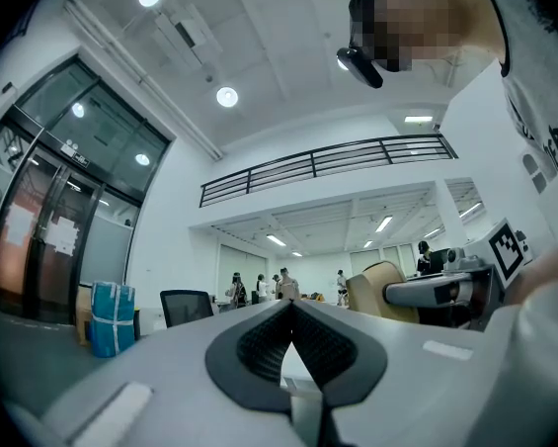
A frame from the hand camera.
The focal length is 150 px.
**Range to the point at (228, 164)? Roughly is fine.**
Approx. 397 cm.

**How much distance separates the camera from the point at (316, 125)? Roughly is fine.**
Approx. 340 cm.

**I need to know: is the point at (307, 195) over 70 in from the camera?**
Yes.

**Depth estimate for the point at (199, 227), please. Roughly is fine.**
Approx. 350 cm.

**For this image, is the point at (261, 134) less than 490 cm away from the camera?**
Yes.

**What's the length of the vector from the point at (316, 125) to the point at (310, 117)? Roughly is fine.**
Approx. 26 cm.

